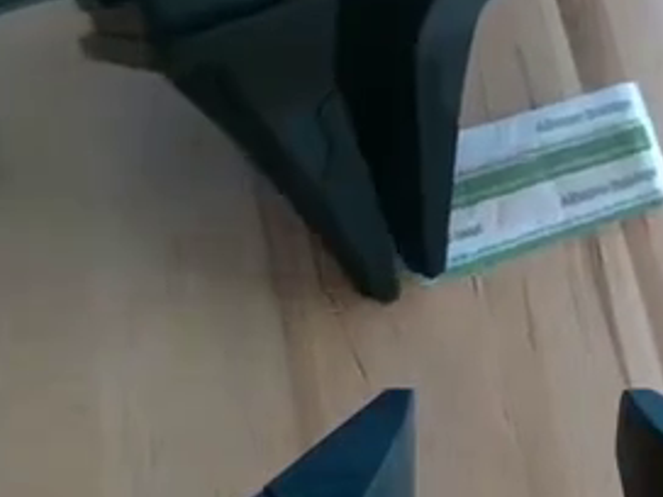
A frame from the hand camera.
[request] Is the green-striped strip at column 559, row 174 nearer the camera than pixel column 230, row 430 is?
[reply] No
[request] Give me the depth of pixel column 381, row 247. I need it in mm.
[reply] About 180 mm
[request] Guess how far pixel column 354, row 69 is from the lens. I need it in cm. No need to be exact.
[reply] About 18 cm
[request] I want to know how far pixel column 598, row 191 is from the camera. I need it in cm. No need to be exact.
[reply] About 21 cm
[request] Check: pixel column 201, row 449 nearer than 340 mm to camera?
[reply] Yes
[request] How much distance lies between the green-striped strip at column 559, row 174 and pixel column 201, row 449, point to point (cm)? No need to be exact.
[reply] About 11 cm
